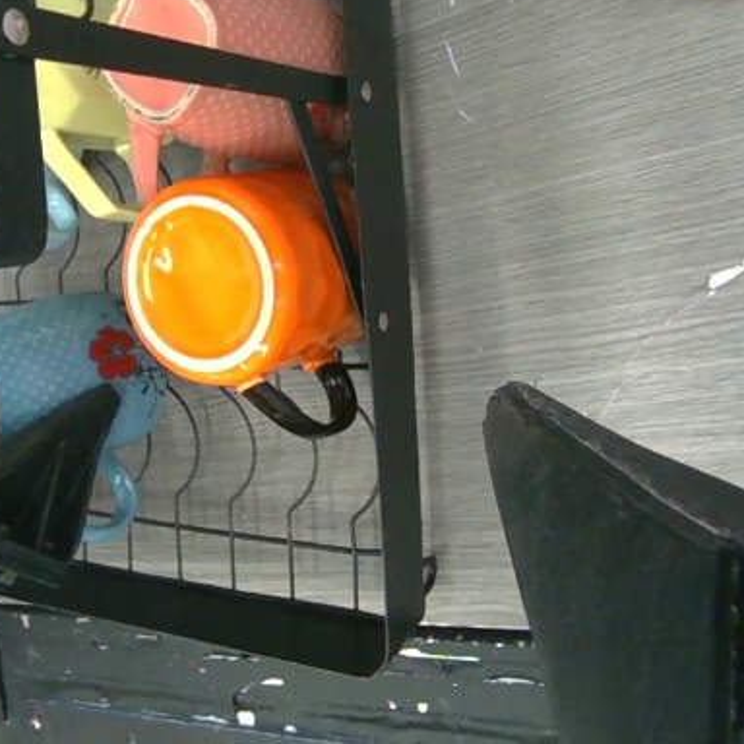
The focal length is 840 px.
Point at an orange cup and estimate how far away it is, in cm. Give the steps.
Position in the image: (233, 278)
Opposite edges: (196, 178), (282, 427)
Size in pixels = sqrt((282 - 196)^2 + (427 - 178)^2) = 263 px
Physical size ≈ 10.7 cm
Depth = focal length * physical size / size in pixels = 840 * 10.7 / 263 = 34.2 cm
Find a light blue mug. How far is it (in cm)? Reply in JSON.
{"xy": [51, 347], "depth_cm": 37.2}
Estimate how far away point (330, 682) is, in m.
0.450
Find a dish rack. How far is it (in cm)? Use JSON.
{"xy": [256, 568], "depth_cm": 44.0}
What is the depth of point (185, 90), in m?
0.296
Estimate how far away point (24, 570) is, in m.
0.328
